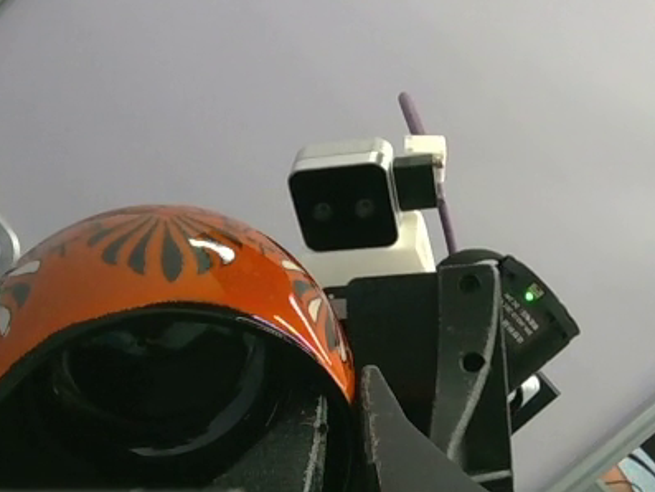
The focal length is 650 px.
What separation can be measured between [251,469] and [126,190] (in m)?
0.867

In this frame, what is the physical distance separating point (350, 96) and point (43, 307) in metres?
0.795

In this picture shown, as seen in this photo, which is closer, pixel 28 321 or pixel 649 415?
pixel 28 321

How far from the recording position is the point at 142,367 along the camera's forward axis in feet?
0.515

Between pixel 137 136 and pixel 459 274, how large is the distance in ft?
2.468

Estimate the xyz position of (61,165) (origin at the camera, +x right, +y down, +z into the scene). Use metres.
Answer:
(-0.364, -0.109, 0.915)

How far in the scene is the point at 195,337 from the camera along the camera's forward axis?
16.0 cm

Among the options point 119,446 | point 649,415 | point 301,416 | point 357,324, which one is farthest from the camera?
point 649,415

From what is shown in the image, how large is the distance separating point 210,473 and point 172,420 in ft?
0.052

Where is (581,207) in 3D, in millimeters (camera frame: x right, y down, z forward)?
(335, -51, 845)

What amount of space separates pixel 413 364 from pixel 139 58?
787 mm

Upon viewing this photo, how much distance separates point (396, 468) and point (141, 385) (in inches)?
3.56

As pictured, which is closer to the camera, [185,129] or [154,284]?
[154,284]

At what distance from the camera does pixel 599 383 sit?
33.28 inches

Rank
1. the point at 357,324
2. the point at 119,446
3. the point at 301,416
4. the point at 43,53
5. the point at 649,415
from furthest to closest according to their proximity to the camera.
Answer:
the point at 43,53, the point at 649,415, the point at 357,324, the point at 119,446, the point at 301,416

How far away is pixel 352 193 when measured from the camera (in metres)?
0.265

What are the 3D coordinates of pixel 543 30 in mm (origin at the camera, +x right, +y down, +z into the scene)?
(280, -278, 848)

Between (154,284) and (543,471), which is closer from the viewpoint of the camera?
(154,284)

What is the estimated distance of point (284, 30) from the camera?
885mm

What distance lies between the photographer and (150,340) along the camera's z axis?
0.518 feet

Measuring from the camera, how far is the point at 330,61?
87.9 centimetres

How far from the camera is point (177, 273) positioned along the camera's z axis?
116 millimetres

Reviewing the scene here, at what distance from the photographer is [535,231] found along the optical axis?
2.795ft
